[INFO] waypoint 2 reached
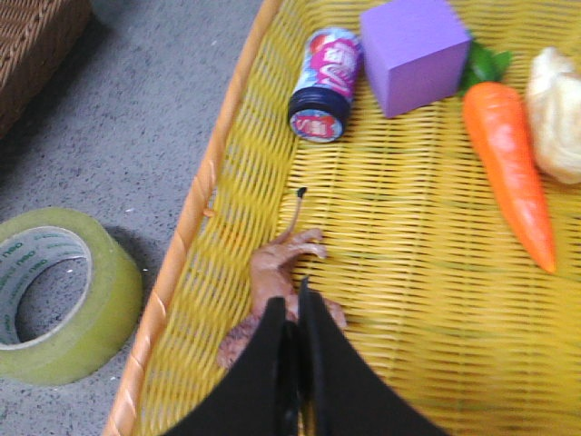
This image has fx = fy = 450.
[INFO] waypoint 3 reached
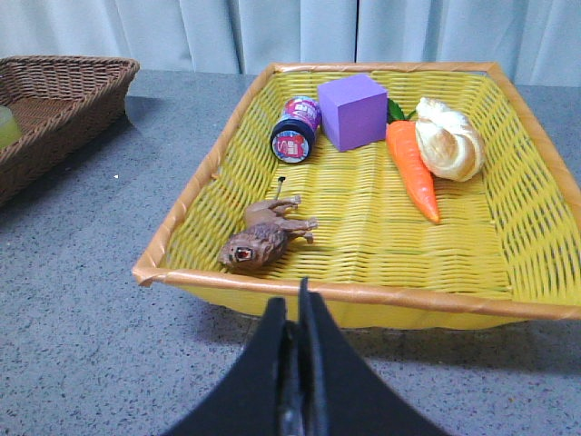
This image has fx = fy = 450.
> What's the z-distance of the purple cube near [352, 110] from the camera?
~480 millimeters.
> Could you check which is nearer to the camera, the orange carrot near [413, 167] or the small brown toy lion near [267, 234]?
The small brown toy lion.
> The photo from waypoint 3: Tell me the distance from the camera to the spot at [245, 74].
~758 millimeters.
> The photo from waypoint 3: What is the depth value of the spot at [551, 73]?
~652 millimeters.
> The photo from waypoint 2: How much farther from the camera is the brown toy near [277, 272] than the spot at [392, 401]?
~212 millimeters.
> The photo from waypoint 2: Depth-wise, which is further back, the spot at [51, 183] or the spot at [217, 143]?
The spot at [51, 183].
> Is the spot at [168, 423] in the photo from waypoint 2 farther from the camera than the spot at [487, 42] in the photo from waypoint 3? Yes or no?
No.
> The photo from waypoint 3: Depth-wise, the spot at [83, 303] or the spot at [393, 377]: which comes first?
The spot at [393, 377].
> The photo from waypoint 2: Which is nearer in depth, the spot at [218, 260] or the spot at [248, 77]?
The spot at [218, 260].
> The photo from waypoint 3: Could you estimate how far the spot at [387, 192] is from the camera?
~443 millimeters.
